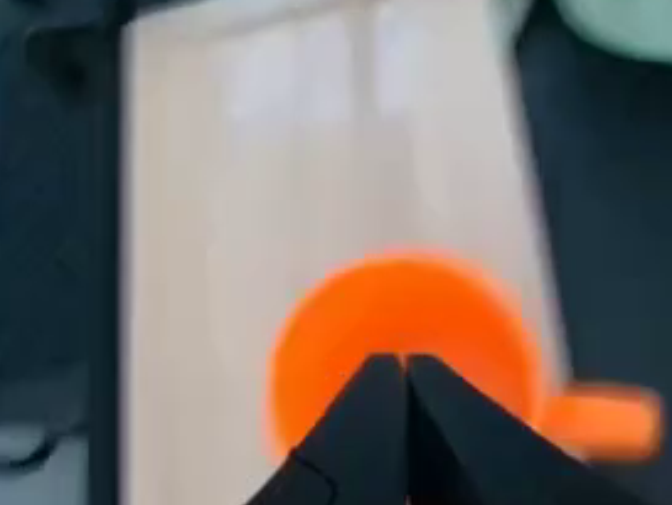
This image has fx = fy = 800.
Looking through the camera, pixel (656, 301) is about 18.1 in away.
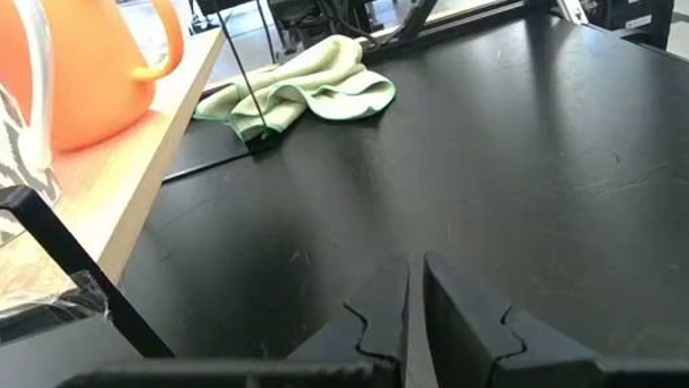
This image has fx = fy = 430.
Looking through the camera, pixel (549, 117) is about 16.1 in away.
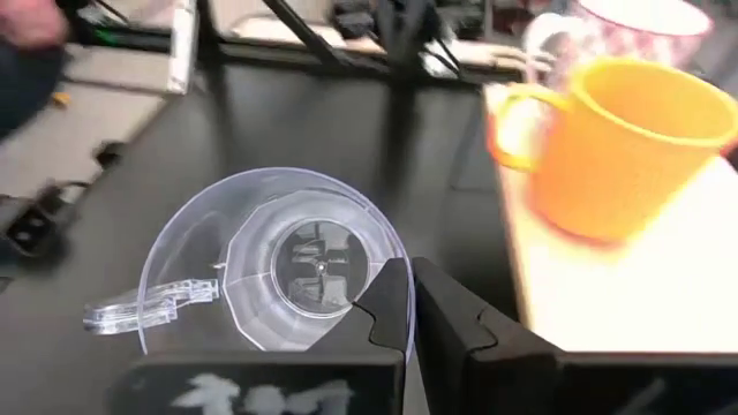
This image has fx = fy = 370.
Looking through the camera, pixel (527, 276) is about 9.0 in away.
